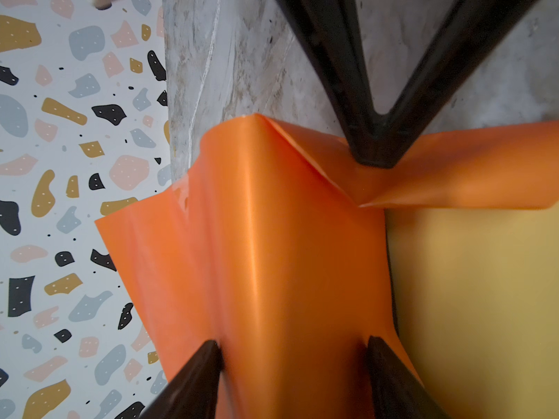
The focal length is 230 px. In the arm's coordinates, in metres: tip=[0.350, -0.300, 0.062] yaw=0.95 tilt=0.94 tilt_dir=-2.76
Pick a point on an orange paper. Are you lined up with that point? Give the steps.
Orange paper: pixel (273, 236)
Spot straight below the gripper: (297, 351)
Gap right in the picture ≈ 0.018 m (measured in the arm's xy plane; from this camera angle, the point appears left of the landing spot)
Gap up in the picture ≈ 0.046 m
Picture right, in the arm's axes = (cos(yaw), sin(yaw)) = (cos(0.95), sin(0.95)) = (0.582, 0.813)
Picture up, in the arm's axes = (-sin(yaw), cos(yaw)) = (-0.813, 0.582)
Move = gap right * picture right + gap up * picture up = 0.018 * (0.582, 0.813) + 0.046 * (-0.813, 0.582) = (-0.027, 0.041) m
Target = tip + move = (0.350, -0.300) + (-0.027, 0.041) = (0.323, -0.259) m
Length of the move = sqrt((-0.027)^2 + 0.041^2) = 0.049 m
Lined up (within 0.02 m)? 0.049 >= 0.02, so no
